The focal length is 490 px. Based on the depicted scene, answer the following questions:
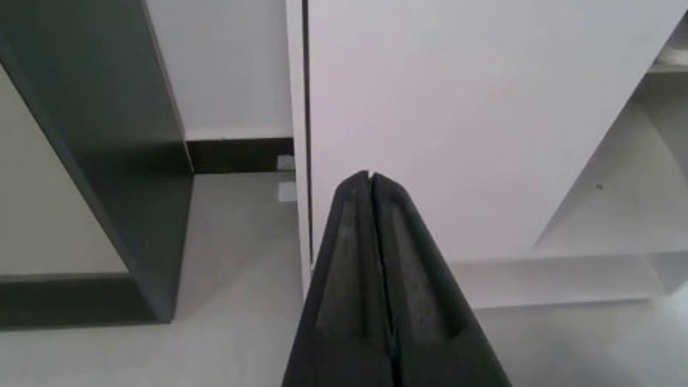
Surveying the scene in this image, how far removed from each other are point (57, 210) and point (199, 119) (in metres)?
0.30

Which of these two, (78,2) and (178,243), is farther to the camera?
(178,243)

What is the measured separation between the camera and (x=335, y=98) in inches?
13.96

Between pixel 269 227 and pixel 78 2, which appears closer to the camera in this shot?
pixel 78 2

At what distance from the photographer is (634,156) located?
0.63 meters

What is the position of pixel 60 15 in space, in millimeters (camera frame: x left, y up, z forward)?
(214, 135, 369)

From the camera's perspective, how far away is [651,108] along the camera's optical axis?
2.193 feet

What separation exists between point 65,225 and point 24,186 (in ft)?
0.19

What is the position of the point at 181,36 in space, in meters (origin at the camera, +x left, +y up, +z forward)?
(0.198, 0.190, 0.596)

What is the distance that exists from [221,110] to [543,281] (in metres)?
0.49

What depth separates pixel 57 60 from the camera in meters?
0.36

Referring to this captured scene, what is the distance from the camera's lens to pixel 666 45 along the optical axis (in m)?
0.42

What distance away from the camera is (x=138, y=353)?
59.8 cm

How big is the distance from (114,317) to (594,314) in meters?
0.63

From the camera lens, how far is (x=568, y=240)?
56.0 centimetres

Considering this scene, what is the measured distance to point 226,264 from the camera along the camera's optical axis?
68.1cm

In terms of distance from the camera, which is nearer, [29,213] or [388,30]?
[388,30]

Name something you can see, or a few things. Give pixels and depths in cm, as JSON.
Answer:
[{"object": "floor", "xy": [122, 383], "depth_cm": 57.5}]
